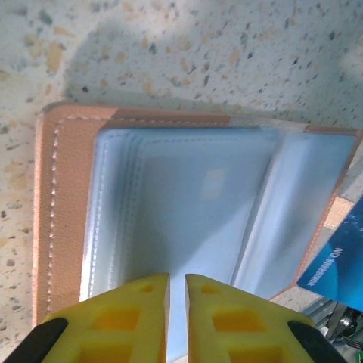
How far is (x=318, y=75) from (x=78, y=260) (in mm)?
116

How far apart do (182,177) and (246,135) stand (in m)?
0.03

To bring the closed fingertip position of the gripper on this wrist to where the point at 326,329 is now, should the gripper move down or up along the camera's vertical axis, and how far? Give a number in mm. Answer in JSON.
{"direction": "down", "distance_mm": 135}

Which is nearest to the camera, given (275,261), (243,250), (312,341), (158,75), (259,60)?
(312,341)

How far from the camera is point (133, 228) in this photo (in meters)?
0.08

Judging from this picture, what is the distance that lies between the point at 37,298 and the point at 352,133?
15.0 centimetres

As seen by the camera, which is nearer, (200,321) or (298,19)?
(200,321)

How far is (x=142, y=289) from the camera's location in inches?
3.06

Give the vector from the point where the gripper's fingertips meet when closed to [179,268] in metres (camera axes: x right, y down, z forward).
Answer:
(0.001, -0.005, 0.006)

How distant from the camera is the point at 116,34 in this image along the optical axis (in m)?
0.07

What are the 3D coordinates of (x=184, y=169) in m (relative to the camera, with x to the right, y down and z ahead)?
(0.001, -0.003, 0.081)

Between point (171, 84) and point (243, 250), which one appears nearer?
point (171, 84)

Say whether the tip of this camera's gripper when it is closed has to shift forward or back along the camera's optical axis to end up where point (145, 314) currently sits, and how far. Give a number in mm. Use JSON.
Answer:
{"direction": "back", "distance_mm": 28}

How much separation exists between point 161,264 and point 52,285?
1.25 inches

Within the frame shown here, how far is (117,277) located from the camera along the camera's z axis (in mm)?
84

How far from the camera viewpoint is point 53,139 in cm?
6.2

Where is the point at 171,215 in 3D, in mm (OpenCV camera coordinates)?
(-3, 10, 85)

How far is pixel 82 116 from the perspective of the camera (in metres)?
0.06

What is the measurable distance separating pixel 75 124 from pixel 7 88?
0.01 meters

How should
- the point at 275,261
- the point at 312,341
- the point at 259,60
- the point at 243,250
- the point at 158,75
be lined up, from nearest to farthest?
the point at 312,341 → the point at 158,75 → the point at 259,60 → the point at 243,250 → the point at 275,261

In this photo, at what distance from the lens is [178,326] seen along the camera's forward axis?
119mm

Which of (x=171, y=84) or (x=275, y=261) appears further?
(x=275, y=261)

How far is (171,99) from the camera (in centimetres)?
8.3

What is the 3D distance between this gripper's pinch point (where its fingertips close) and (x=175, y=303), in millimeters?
20

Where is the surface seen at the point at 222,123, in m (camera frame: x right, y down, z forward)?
(0.013, -0.018, 0.091)

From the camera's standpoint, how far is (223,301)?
71 mm
